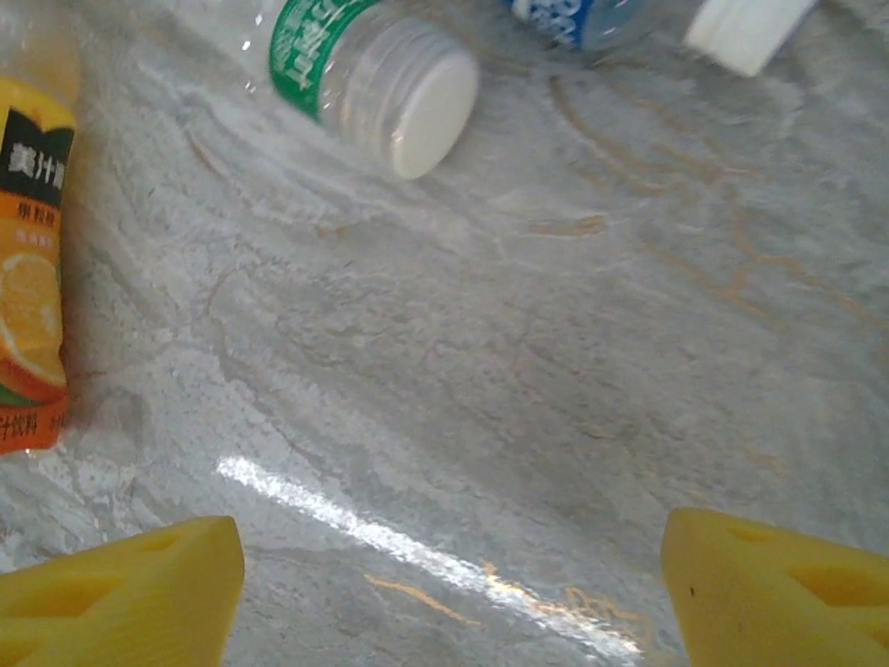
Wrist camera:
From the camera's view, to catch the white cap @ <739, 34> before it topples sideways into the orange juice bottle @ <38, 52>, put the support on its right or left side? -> Left.
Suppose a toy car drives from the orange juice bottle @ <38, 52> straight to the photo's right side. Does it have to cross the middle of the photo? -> Yes.
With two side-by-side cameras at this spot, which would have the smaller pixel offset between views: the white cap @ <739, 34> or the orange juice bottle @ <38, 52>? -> The orange juice bottle.
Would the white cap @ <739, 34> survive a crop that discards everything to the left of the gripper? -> Yes.
